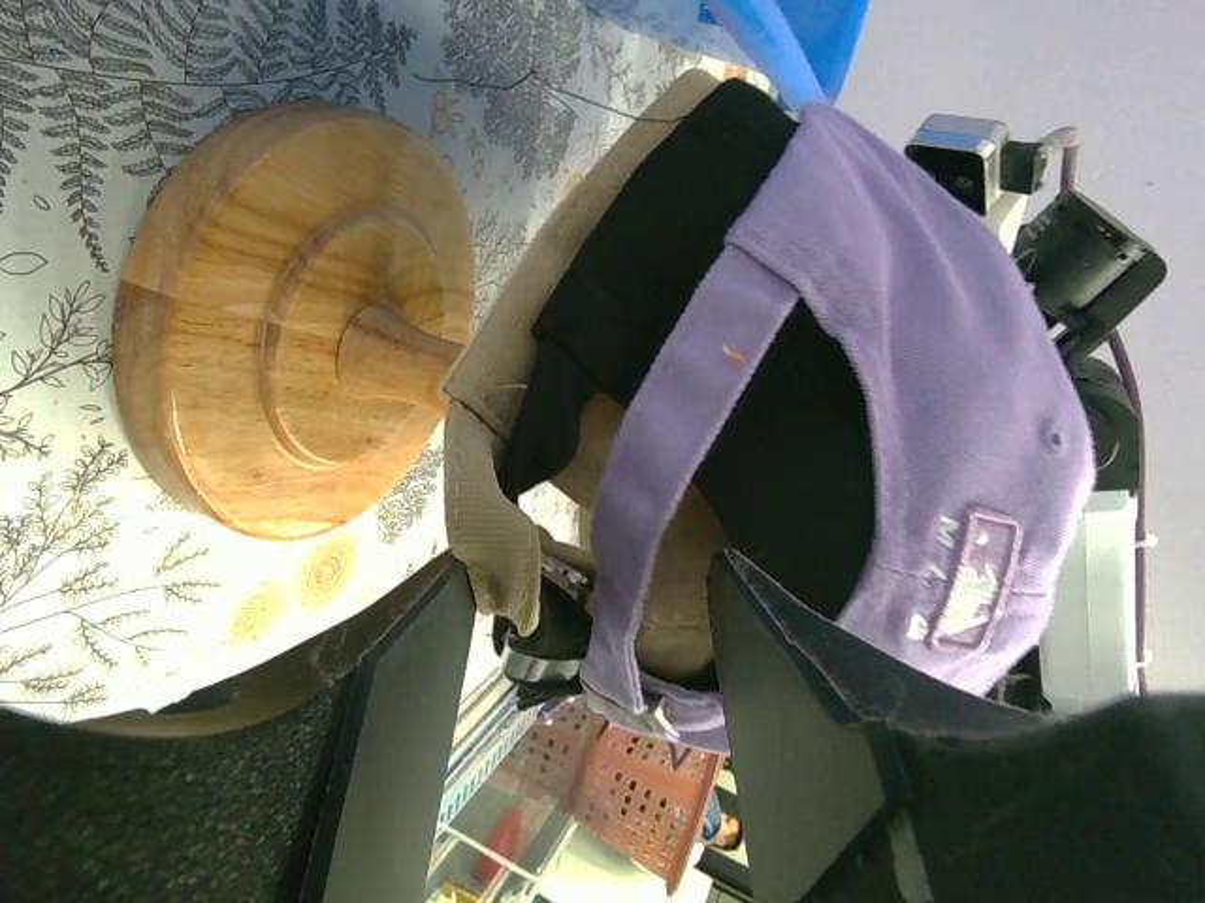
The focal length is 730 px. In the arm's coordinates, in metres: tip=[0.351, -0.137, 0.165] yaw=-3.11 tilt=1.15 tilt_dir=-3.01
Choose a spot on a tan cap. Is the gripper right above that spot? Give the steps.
Tan cap: pixel (486, 499)
Going straight down, the gripper lands at: (67, 363)
Error right in the image ~ -0.006 m (measured in the arm's xy plane; from this camera angle, the point appears right of the landing spot)
Error up in the image ~ 0.013 m (measured in the arm's xy plane; from this camera angle, the point appears below the landing spot)
Image right, in the arm's axes = (cos(yaw), sin(yaw)) = (cos(-3.11), sin(-3.11)) = (-1.000, -0.032)
Image up, in the arm's axes = (-sin(yaw), cos(yaw)) = (0.032, -1.000)
Move = error right * image right + error up * image up = -0.006 * (-1.000, -0.032) + 0.013 * (0.032, -1.000) = (0.006, -0.013) m
Target = tip + move = (0.351, -0.137) + (0.006, -0.013) = (0.357, -0.150) m
Distance to move = sqrt(0.006**2 + (-0.013)**2) = 0.014 m
Lined up (within 0.02 m)? 0.014 < 0.02, so yes
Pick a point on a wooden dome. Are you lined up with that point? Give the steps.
Wooden dome: pixel (283, 337)
Going straight down, the gripper lands at: (67, 363)
Error right in the image ~ 0.047 m
Error up in the image ~ -0.013 m (measured in the arm's xy plane; from this camera angle, the point appears above the landing spot)
Image right, in the arm's axes = (cos(yaw), sin(yaw)) = (cos(-3.11), sin(-3.11)) = (-1.000, -0.032)
Image up, in the arm's axes = (-sin(yaw), cos(yaw)) = (0.032, -1.000)
Move = error right * image right + error up * image up = 0.047 * (-1.000, -0.032) + (-0.013) * (0.032, -1.000) = (-0.047, 0.011) m
Target = tip + move = (0.351, -0.137) + (-0.047, 0.011) = (0.304, -0.126) m
Distance to move = sqrt((-0.047)**2 + 0.011**2) = 0.048 m
Lined up (within 0.02 m)? 0.048 >= 0.02, so no
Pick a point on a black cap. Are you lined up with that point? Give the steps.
Black cap: pixel (650, 283)
Going straight down, the gripper lands at: (67, 363)
Error right in the image ~ 0.041 m
Error up in the image ~ 0.039 m
Image right, in the arm's axes = (cos(yaw), sin(yaw)) = (cos(-3.11), sin(-3.11)) = (-1.000, -0.032)
Image up, in the arm's axes = (-sin(yaw), cos(yaw)) = (0.032, -1.000)
Move = error right * image right + error up * image up = 0.041 * (-1.000, -0.032) + 0.039 * (0.032, -1.000) = (-0.040, -0.040) m
Target = tip + move = (0.351, -0.137) + (-0.040, -0.040) = (0.311, -0.177) m
Distance to move = sqrt((-0.040)**2 + (-0.040)**2) = 0.057 m
Lined up (within 0.02 m)? 0.057 >= 0.02, so no
